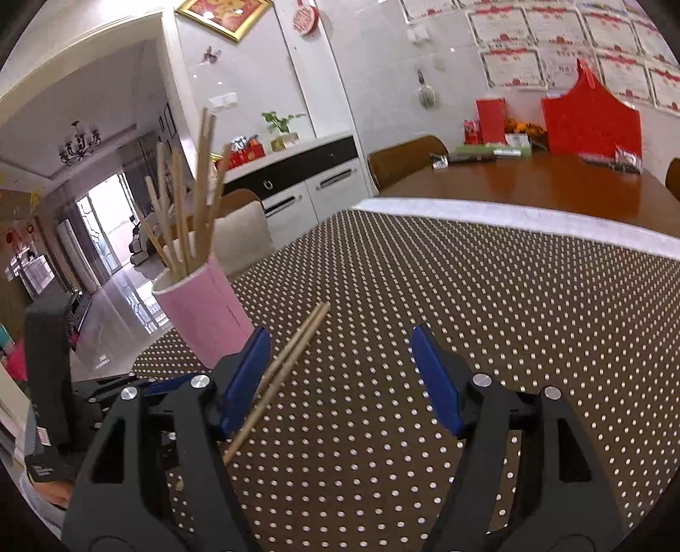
Is the camera closer to the spot at (395, 232) than to the spot at (527, 240)? Format: JSON
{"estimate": false}
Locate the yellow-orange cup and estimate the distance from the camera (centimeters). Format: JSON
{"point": null, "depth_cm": null}
Which object has the greater depth, the spot at (121, 254) or the cup? Format: JSON
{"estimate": "spot at (121, 254)"}
I'm wondering how far the spot at (448, 52) is from the spot at (262, 452). Measure in centimeters. Format: JSON
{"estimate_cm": 133.3}
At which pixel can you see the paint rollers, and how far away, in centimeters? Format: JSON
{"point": null, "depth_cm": null}
